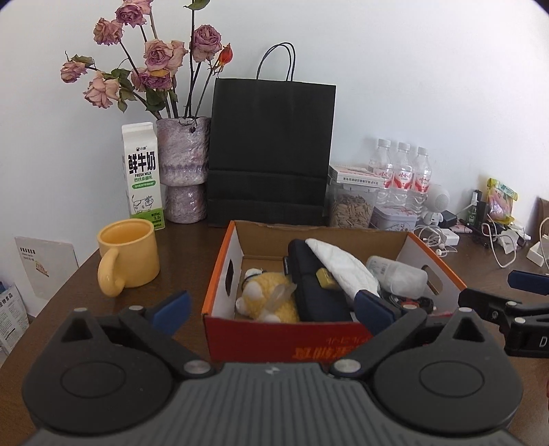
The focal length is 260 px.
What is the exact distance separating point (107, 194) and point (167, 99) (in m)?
0.362

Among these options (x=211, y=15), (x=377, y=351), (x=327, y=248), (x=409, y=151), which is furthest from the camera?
(x=409, y=151)

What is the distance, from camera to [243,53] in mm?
517

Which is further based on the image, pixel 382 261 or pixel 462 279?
pixel 462 279

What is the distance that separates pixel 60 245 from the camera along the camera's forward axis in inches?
28.05

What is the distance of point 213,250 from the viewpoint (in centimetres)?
47.5

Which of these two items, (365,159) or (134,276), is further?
(365,159)

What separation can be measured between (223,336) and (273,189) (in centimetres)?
37.4

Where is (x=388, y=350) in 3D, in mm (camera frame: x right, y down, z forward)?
(34, 36, 64)

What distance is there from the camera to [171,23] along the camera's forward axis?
0.465 metres

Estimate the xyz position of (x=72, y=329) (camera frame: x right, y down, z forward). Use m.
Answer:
(-0.073, 0.037, 0.067)

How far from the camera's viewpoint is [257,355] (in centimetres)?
24.0

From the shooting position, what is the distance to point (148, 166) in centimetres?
47.0

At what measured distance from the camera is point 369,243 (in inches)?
17.43

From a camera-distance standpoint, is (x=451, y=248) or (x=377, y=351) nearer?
(x=377, y=351)

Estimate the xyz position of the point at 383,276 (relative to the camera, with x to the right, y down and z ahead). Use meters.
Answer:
(0.149, 0.064, 0.319)

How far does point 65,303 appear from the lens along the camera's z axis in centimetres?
28.2

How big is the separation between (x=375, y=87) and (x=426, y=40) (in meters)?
0.255

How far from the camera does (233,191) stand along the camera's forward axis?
548 millimetres

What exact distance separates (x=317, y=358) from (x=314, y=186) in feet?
1.231

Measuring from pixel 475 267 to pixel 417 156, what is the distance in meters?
0.334

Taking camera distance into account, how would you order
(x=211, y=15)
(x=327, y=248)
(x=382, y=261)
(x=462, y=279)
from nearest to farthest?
(x=327, y=248) < (x=382, y=261) < (x=462, y=279) < (x=211, y=15)

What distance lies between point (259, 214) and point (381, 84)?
1.529ft
